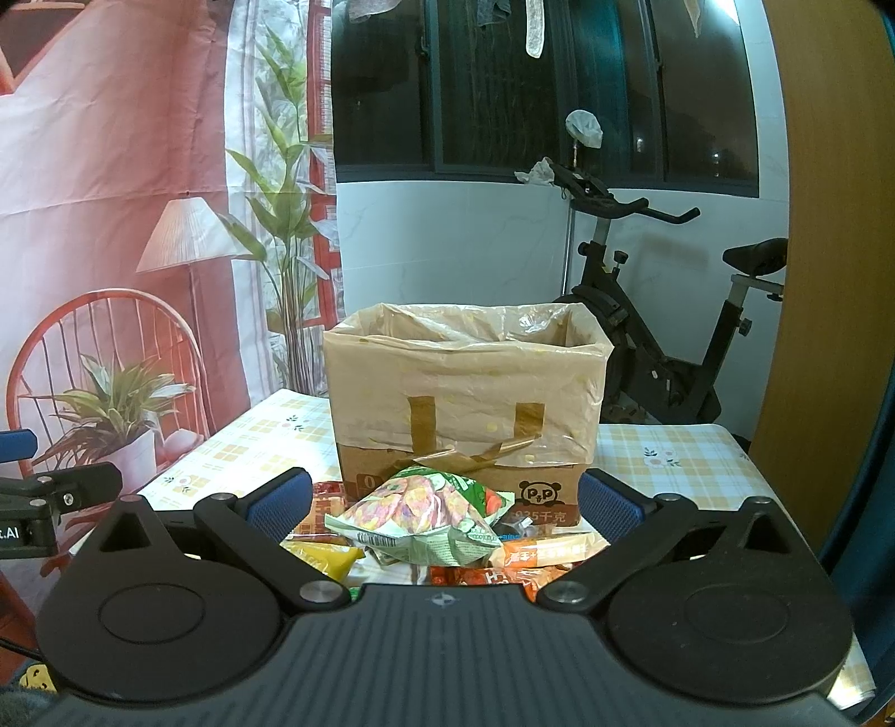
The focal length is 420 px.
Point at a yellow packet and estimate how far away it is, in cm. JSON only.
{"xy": [324, 554], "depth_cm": 35.4}
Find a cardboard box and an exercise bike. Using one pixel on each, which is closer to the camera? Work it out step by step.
Cardboard box: pixel (465, 403), depth ≈ 41.6 cm
Exercise bike: pixel (659, 358), depth ≈ 119.6 cm
Compare the depths: 41.6 < 119.6
Answer: cardboard box
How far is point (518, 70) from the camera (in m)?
1.599
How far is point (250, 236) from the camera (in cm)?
75.6
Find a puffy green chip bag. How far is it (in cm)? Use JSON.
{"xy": [424, 519], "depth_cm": 33.2}
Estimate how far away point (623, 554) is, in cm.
6.4
